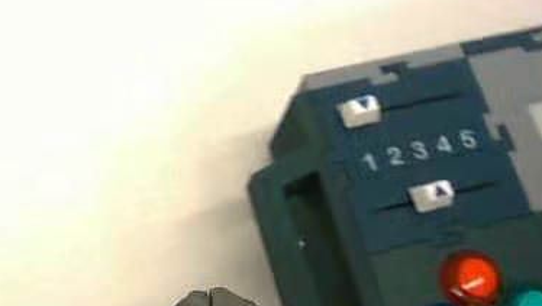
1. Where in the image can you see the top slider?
(x=355, y=110)
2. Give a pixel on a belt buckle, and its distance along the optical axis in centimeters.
not in this picture
